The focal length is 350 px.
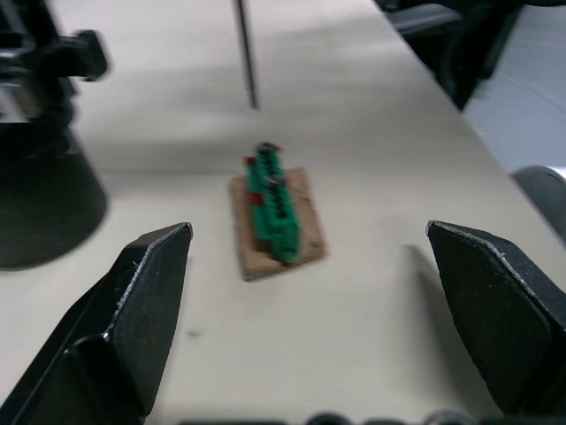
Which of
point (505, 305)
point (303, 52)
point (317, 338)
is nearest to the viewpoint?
point (505, 305)

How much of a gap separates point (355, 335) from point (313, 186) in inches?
2.57

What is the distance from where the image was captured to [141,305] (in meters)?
0.067

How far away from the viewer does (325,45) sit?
267 millimetres

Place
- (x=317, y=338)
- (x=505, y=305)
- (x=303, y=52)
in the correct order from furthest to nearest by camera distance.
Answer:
(x=303, y=52) > (x=317, y=338) > (x=505, y=305)

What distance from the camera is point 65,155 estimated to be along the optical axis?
112 millimetres

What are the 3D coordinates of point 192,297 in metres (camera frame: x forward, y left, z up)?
(0.111, 0.028, -0.028)

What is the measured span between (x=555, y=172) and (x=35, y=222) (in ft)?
1.138

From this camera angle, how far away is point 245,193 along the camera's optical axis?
0.444ft

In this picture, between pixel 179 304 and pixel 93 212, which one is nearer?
pixel 179 304

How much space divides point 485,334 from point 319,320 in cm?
4.3

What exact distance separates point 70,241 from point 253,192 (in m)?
0.069

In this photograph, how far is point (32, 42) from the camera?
0.285 feet

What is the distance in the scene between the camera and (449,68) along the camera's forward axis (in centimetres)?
80.3

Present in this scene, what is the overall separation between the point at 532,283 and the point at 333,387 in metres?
0.052

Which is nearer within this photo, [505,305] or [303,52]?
[505,305]

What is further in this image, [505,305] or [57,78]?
[57,78]

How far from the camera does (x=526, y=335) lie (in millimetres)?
61

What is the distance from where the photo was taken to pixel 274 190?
116 millimetres

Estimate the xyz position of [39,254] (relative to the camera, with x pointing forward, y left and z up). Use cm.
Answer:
(12.0, 8.4, -1.6)

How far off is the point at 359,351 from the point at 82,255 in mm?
104

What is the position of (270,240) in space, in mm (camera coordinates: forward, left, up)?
(117, 3, -10)

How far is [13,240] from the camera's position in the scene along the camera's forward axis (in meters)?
0.112
